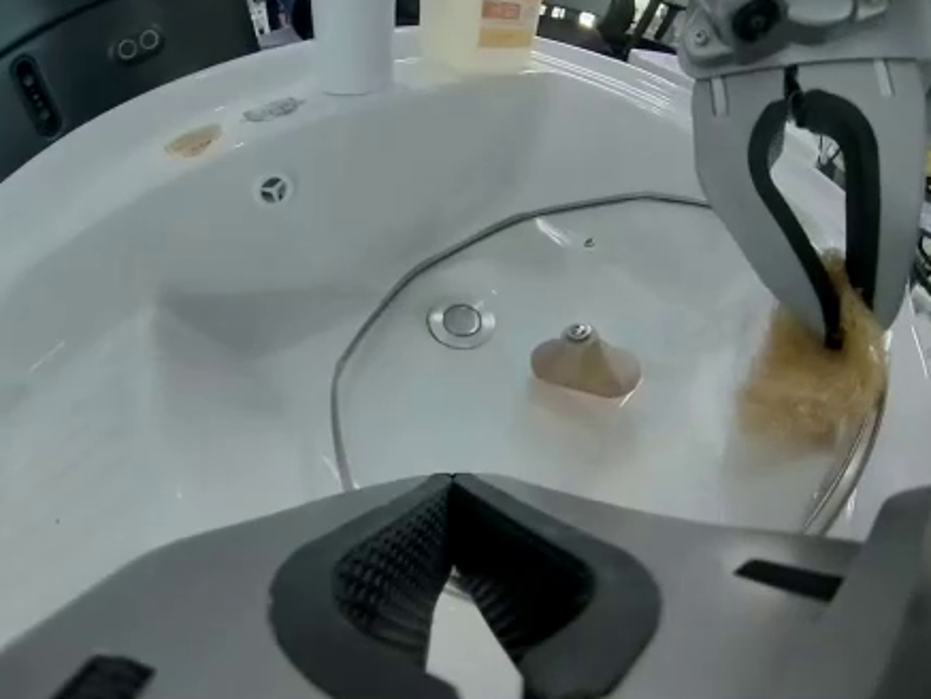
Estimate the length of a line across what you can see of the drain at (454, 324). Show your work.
Actual span ≈ 5.6 cm
Edge pixels: (429, 324), (493, 324)
Apparent span = 493 − 429 = 64 px
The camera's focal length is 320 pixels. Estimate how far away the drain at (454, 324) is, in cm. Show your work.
Distance from the camera = focal length × actual span ÷ apparent span = 320 × 5.6 ÷ 64 = 28.0 cm
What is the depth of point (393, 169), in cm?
22.9
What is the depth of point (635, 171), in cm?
26.1
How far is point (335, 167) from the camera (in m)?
0.200
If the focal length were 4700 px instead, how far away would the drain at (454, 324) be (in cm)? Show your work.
Distance from the camera = focal length × actual span ÷ apparent span = 4700 × 5.6 ÷ 64 = 411.2 cm
